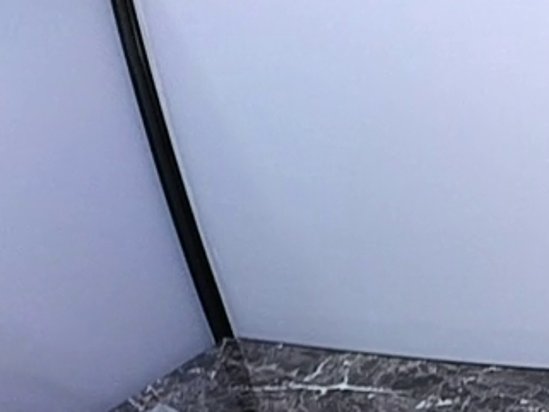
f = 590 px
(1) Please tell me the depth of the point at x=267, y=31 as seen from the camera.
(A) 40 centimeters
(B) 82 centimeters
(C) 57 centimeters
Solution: B
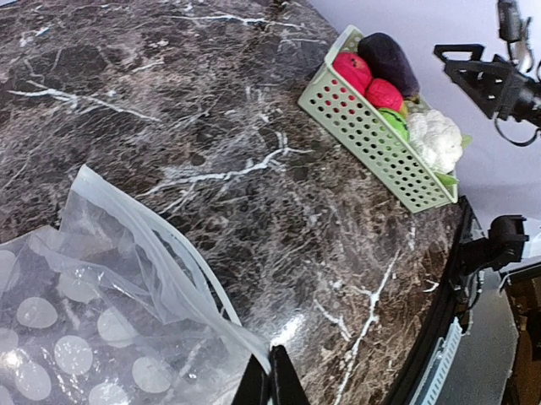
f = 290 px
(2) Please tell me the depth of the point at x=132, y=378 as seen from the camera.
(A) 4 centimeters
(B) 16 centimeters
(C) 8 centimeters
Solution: B
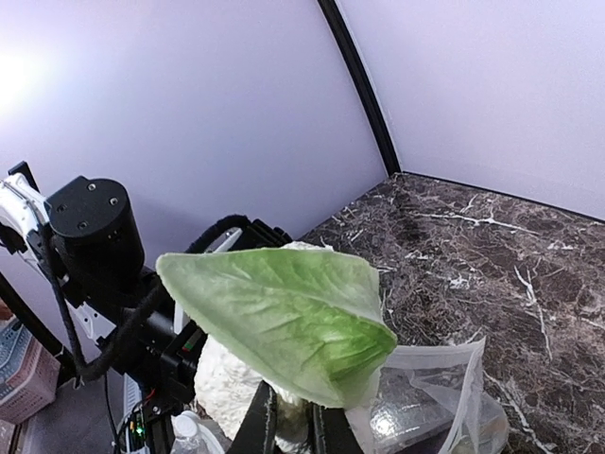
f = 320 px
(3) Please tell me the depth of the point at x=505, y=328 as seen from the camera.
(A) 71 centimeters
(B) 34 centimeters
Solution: B
